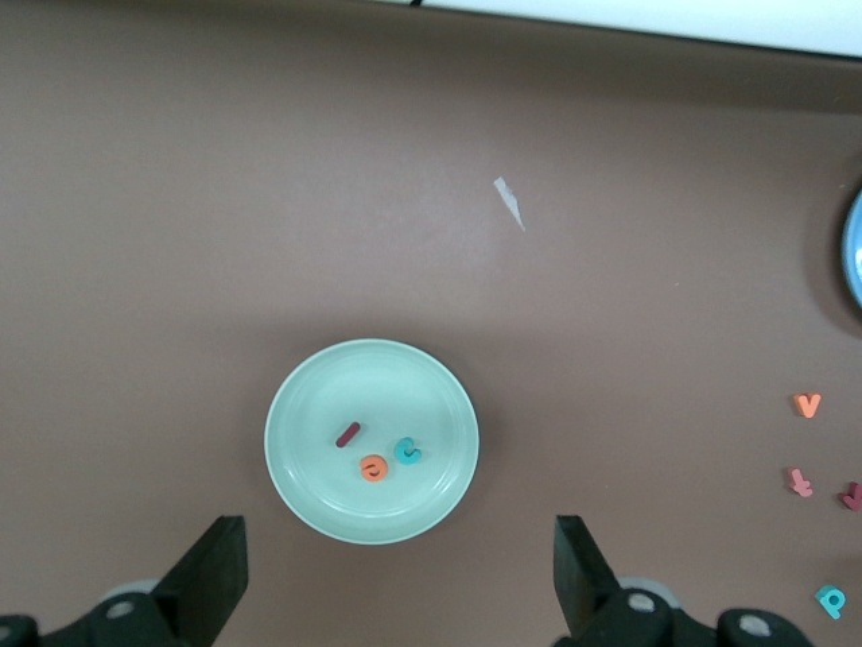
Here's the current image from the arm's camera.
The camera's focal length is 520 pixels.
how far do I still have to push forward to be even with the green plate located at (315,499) 12.8 inches in the pointing direction.
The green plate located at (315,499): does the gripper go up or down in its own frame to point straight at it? Move down.
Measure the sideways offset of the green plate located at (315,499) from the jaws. It's 4.1 inches to the left.
